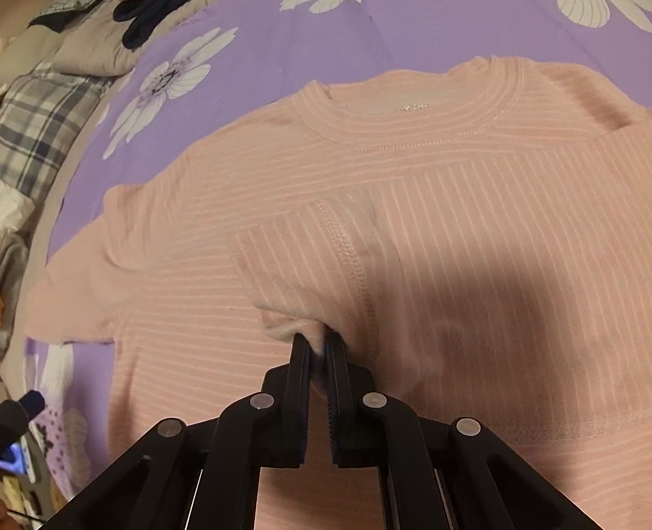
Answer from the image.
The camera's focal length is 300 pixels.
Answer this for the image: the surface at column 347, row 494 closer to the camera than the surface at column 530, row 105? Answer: Yes.
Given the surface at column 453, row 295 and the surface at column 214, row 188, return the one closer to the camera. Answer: surface at column 453, row 295
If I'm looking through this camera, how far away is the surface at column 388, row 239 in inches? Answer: 4.8
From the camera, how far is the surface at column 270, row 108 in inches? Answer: 7.5
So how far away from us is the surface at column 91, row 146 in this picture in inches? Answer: 15.4
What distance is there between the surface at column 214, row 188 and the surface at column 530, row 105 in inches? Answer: 7.6
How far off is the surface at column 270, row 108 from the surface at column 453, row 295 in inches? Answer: 6.7
